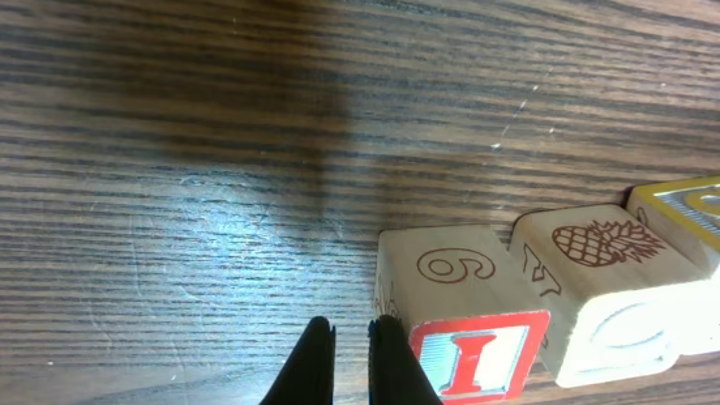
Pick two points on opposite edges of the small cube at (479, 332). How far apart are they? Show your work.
Real span ≈ 4.5 cm
Endpoints: (403, 230), (522, 389)
Span in pixels = sqrt((522 - 403)^2 + (389 - 230)^2) = 199 px
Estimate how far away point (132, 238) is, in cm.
9.9
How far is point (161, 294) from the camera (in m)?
0.108
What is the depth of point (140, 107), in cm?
8.4
